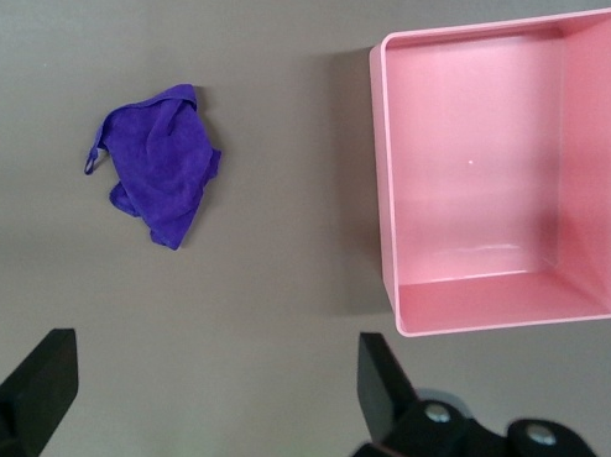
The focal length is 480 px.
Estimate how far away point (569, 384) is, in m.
0.64
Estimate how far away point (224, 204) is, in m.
0.60
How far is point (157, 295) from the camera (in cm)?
63.0
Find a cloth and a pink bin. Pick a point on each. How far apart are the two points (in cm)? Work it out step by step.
Cloth: pixel (165, 158), depth ~ 55.2 cm
Pink bin: pixel (505, 116), depth ~ 56.1 cm
Gap in the image plane ~ 40.2 cm
Depth gap = 56.1 - 55.2 = 0.9 cm
Straight-line distance = sqrt(gap in the image plane**2 + depth gap**2) = sqrt(40.2**2 + 0.9**2) = 40.2 cm
